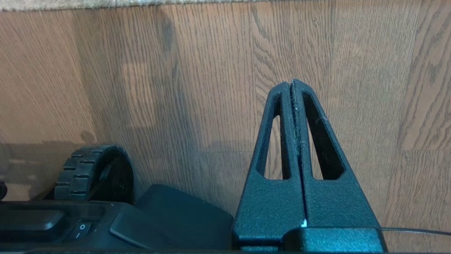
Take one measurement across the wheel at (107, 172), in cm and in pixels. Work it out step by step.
Physical span ≈ 12.0 cm
Opposite edges: (62, 171), (133, 174)
Apparent span = √((133 − 62)² + (174 − 171)²) = 71 px
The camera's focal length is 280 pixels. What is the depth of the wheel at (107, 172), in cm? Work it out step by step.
Depth = focal length × physical span ÷ apparent span = 280 × 12.0 ÷ 71 = 47.3 cm
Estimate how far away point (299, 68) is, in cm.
46.2
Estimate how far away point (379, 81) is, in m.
0.46
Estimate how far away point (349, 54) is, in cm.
44.7
